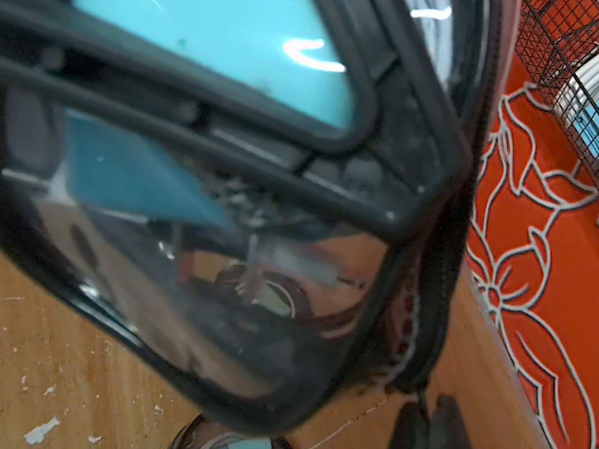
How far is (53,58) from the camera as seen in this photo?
70 millimetres

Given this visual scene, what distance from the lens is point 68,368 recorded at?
0.463 metres

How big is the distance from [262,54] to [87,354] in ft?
1.444

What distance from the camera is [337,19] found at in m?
0.065

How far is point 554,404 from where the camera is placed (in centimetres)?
66.3

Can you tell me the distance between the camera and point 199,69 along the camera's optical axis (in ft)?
0.232

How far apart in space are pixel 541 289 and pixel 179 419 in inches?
17.58

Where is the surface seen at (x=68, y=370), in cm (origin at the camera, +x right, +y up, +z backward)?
(-15.8, -9.3, -46.2)

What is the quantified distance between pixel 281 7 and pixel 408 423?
0.064 meters

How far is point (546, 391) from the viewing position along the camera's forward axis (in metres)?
0.672

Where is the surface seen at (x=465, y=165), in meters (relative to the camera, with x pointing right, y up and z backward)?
(0.022, 0.007, -0.067)

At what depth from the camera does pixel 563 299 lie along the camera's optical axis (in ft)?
2.103

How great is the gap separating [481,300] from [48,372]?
50.2 centimetres

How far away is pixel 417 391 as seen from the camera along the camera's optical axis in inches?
4.25

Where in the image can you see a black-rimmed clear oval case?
[213,321]
